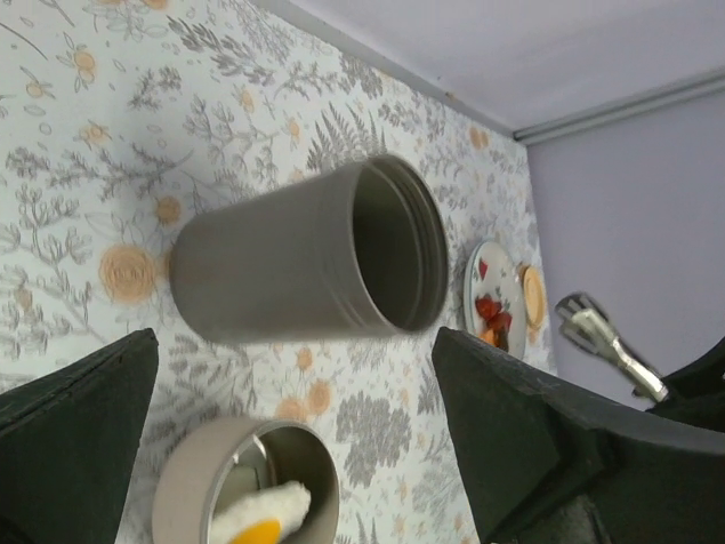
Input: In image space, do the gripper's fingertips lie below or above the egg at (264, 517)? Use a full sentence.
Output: The gripper's fingertips appear above the egg at (264, 517) in the photo.
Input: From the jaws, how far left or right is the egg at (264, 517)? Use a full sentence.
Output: Centering the tool tip on the egg at (264, 517) calls for a sideways translation of 0.023 meters to the left.
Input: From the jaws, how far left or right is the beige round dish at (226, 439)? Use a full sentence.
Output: Centering the tool tip on the beige round dish at (226, 439) calls for a sideways translation of 0.046 meters to the left.
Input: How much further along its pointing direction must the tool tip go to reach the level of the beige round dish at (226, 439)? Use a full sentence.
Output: Along the gripper's pointing direction, the beige round dish at (226, 439) lies ahead of the fingertips by 0.036 meters.
